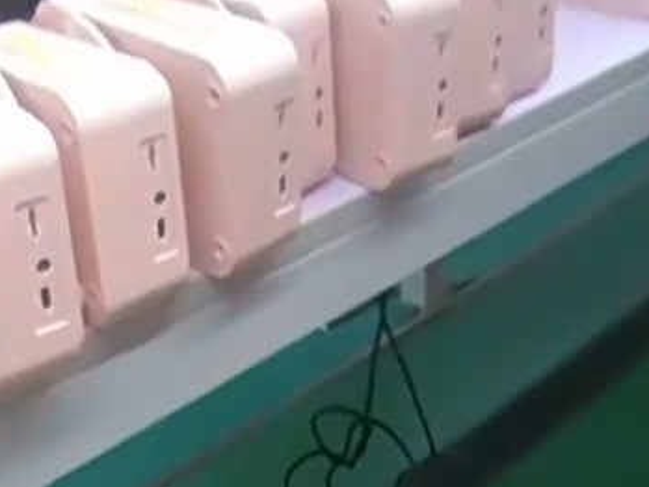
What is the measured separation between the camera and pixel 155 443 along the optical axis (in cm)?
91.2

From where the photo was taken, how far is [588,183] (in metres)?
1.12

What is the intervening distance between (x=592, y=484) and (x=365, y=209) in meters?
1.02

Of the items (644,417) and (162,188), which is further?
(644,417)

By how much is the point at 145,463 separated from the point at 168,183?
563mm

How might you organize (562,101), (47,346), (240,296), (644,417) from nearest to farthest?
1. (47,346)
2. (240,296)
3. (562,101)
4. (644,417)

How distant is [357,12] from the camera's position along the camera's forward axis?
479 millimetres

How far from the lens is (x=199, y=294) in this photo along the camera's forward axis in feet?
1.51

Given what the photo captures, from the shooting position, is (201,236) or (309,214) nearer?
(201,236)

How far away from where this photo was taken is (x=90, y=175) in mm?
380

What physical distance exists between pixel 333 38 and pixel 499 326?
108.9cm

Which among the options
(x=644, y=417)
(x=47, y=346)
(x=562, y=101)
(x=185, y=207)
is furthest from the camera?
(x=644, y=417)

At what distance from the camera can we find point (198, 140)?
41.7 cm

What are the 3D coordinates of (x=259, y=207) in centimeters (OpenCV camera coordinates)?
(-2.6, -1.5, 43.5)

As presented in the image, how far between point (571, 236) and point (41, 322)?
3.261ft

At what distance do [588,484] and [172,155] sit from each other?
116.1 cm

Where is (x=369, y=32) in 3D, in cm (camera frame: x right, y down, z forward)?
(2.0, -9.4, 47.6)

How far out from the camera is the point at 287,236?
46.0 cm

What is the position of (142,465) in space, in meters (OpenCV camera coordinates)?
(-0.157, 0.192, 0.922)

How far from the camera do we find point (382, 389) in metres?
0.88

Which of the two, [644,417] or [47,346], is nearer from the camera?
[47,346]

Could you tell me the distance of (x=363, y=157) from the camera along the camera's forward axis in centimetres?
50.5

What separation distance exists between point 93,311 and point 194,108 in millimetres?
87
